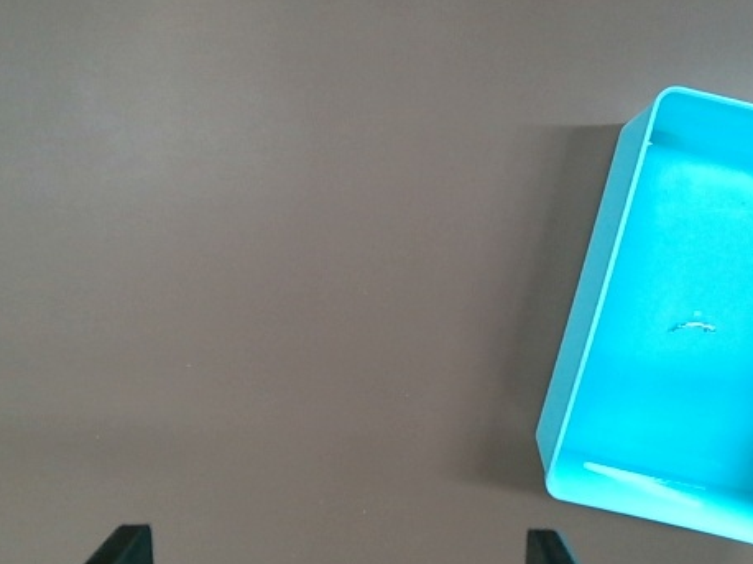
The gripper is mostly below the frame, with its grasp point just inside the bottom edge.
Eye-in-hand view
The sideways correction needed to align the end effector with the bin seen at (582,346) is 16.6 cm to the right.
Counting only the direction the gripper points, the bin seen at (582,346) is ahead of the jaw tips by 33.0 cm.
